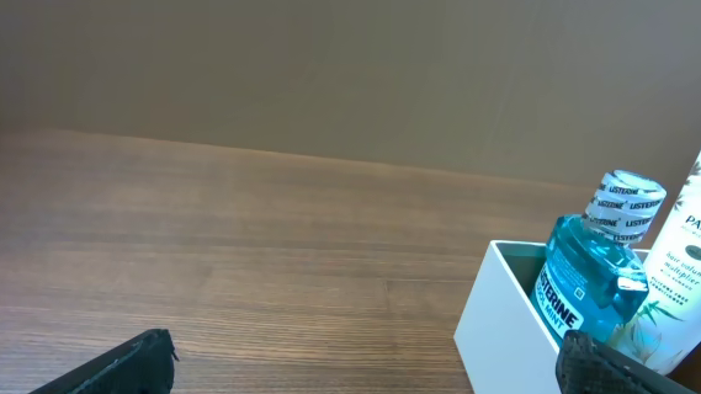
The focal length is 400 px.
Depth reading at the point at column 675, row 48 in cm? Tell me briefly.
Maybe 55.1 centimetres.
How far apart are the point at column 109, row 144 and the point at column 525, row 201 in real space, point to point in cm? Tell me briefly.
Around 59.6 centimetres.
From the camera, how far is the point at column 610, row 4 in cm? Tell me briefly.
The depth is 52.0 centimetres.
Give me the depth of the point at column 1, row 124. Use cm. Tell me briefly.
57.3 centimetres, roughly.
